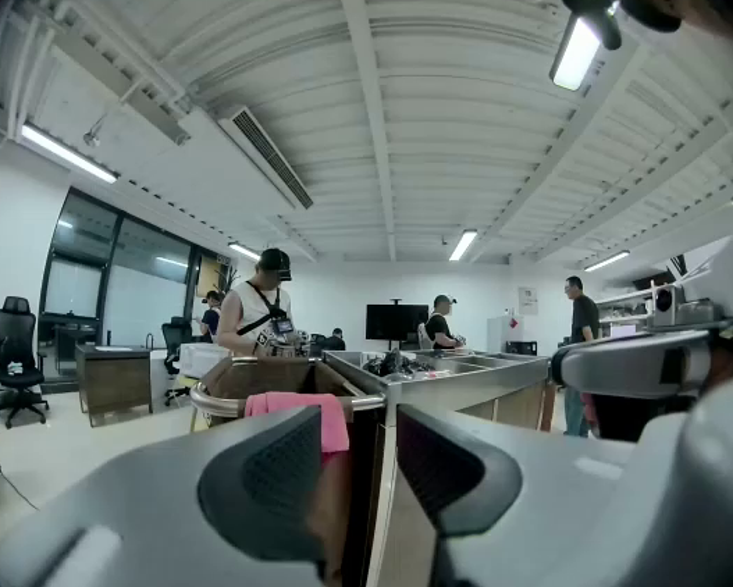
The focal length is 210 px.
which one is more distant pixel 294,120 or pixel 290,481 pixel 294,120
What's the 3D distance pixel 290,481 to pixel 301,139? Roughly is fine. 2.4 meters
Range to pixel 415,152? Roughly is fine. 1.9 meters
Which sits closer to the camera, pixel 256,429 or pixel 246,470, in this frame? pixel 246,470
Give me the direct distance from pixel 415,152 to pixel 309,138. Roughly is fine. 1.0 meters
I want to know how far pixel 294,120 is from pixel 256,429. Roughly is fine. 2.3 meters
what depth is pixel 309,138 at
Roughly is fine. 1.8 meters
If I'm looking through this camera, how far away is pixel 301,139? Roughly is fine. 1.8 meters
